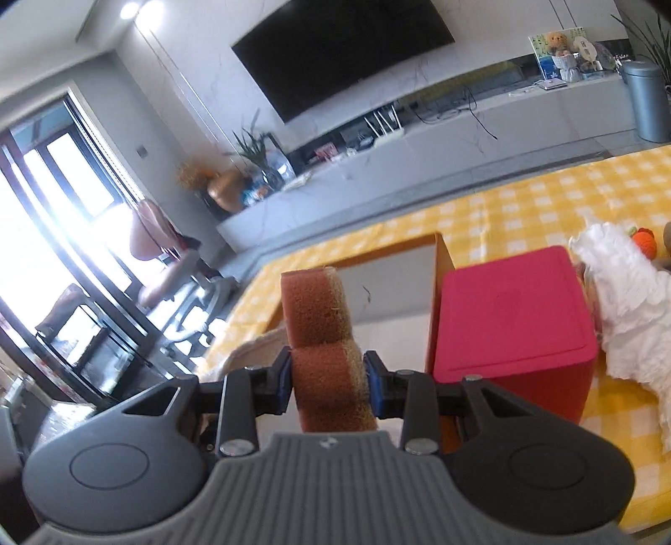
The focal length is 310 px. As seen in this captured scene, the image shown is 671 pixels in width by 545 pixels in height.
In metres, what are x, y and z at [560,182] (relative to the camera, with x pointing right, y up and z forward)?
(0.398, 0.173, 0.418)

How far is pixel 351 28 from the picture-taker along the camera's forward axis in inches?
49.12

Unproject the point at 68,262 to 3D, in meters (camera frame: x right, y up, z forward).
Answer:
(-1.780, 0.137, 1.593)

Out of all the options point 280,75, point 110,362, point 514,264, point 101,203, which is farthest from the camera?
point 101,203

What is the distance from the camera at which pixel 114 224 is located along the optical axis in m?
2.787

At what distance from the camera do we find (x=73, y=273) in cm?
161.7

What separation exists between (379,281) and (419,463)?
0.337 meters

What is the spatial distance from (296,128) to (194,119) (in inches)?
34.56

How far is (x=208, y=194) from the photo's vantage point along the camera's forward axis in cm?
228.6

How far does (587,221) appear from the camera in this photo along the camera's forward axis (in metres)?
0.326

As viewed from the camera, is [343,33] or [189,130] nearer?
[343,33]

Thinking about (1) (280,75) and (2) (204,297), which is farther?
(2) (204,297)

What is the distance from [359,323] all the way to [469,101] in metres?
1.576

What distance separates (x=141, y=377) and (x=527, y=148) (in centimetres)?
268.6

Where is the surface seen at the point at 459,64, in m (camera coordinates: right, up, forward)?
(0.696, 1.174, 1.285)

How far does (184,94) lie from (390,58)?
5.076 feet

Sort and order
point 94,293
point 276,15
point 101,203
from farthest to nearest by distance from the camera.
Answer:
point 101,203 → point 94,293 → point 276,15

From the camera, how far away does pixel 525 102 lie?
110.9 cm

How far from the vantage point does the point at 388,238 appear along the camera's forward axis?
0.589 meters

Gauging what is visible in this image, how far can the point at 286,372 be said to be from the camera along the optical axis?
0.109 meters

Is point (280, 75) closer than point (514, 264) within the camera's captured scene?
No

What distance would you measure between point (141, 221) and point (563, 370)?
1929mm

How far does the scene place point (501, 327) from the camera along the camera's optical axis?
19.1 cm
